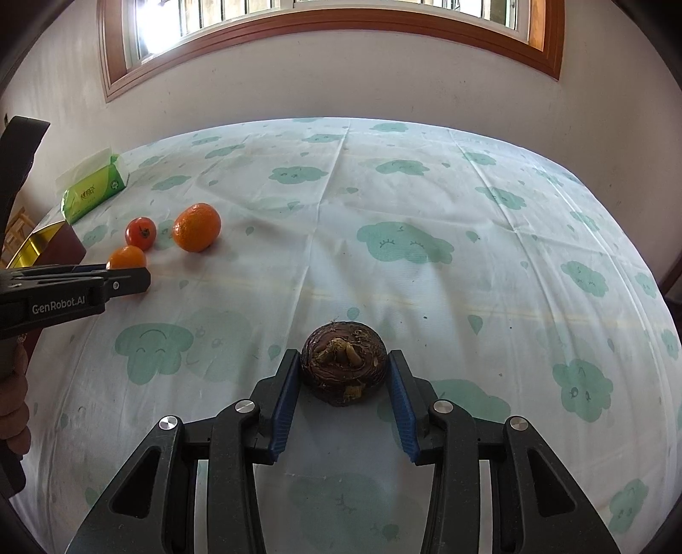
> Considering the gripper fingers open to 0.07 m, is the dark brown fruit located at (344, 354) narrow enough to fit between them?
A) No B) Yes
B) Yes
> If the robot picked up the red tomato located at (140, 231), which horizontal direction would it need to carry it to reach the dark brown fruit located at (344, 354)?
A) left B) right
B) right
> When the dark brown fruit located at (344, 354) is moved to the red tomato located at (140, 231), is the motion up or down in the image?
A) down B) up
B) up
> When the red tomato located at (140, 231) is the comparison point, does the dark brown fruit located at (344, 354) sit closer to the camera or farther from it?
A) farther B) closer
B) closer
